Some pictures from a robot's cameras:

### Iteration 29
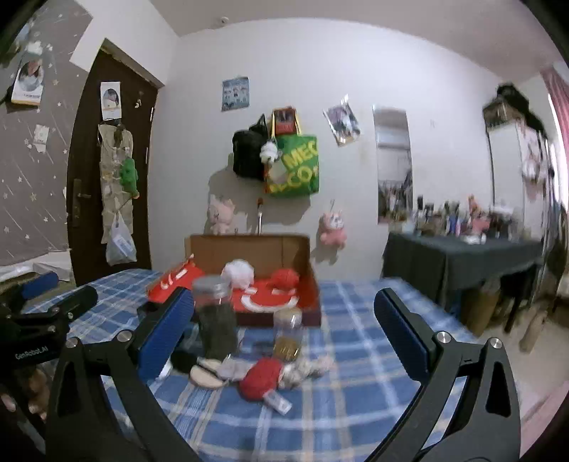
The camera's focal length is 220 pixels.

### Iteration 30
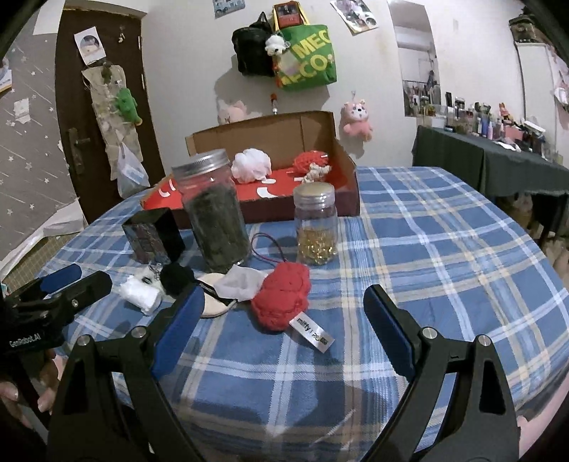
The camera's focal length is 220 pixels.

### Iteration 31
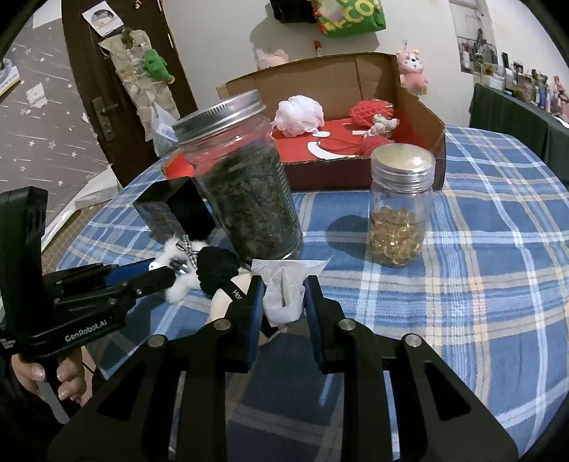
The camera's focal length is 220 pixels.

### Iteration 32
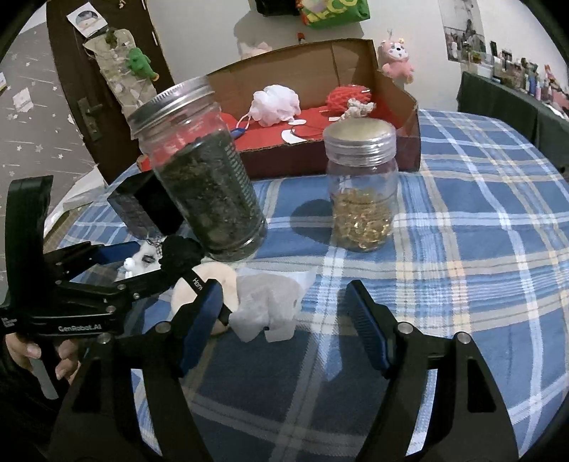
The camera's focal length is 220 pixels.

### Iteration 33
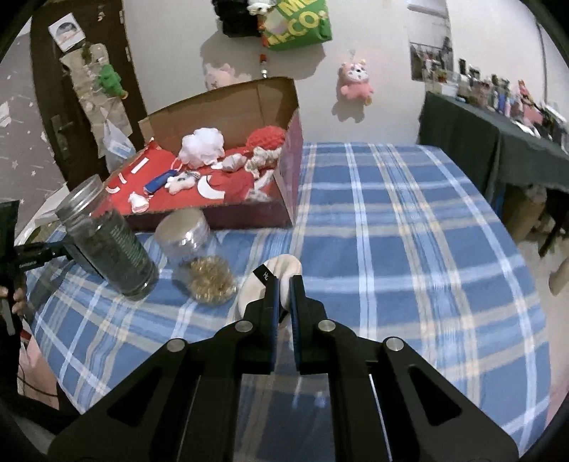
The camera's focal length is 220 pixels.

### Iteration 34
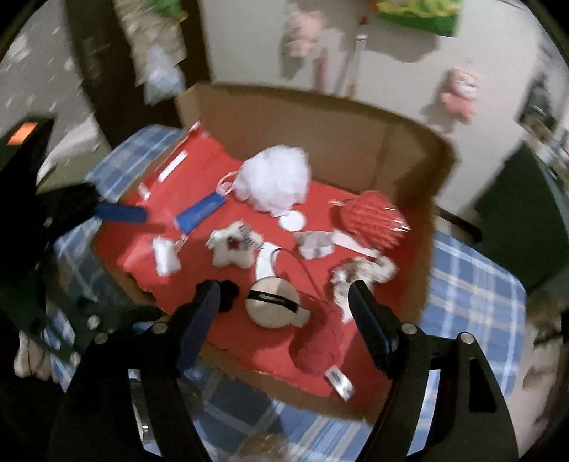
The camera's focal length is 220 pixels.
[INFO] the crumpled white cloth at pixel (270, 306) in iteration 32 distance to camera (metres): 0.12
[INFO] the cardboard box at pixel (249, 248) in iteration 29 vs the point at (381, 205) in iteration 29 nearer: cardboard box at pixel (249, 248) in iteration 29
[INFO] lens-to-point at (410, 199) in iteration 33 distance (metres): 0.24
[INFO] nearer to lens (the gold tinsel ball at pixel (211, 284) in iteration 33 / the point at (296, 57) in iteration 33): gold tinsel ball at pixel (211, 284) in iteration 33
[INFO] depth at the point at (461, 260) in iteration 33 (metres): 0.15
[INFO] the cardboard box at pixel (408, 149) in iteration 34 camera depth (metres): 0.21
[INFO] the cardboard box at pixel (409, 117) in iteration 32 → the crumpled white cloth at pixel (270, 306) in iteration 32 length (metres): 0.18
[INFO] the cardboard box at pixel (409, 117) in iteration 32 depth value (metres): 0.15
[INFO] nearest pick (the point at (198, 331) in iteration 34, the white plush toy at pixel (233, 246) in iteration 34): point at (198, 331) in iteration 34
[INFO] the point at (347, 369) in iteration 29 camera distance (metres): 0.25
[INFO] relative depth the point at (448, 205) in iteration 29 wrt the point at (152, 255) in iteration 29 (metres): -0.32
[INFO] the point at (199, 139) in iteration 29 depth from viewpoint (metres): 1.45
